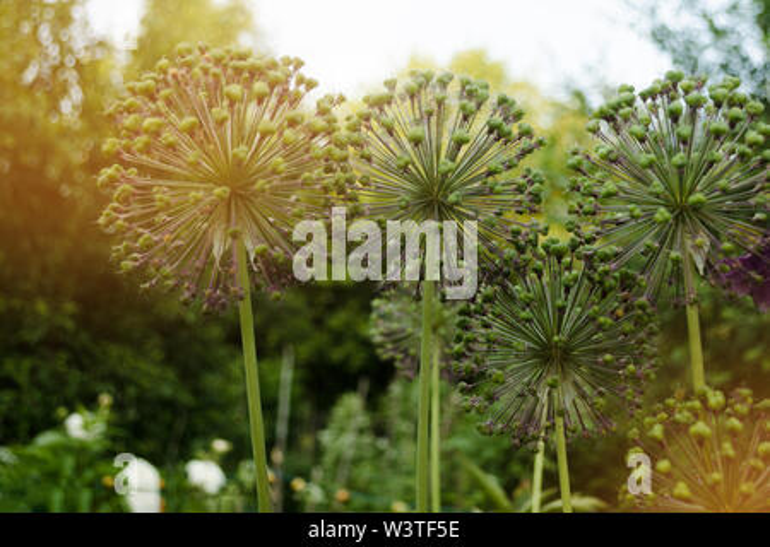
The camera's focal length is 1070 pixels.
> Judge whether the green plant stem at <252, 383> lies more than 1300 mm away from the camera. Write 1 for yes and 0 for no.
0
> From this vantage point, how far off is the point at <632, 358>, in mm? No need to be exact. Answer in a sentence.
From the viewpoint of this photo, the point at <632, 358> is 538 mm away.
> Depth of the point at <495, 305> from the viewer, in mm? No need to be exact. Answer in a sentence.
The point at <495, 305> has a depth from the camera of 538 mm.
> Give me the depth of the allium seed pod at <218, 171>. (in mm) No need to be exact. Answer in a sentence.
From the lens, the allium seed pod at <218, 171> is about 539 mm away.
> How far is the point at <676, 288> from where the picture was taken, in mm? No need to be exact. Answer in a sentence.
The picture puts the point at <676, 288> at a depth of 524 mm.
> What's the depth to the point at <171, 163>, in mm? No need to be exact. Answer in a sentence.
The distance from the camera to the point at <171, 163> is 552 mm.
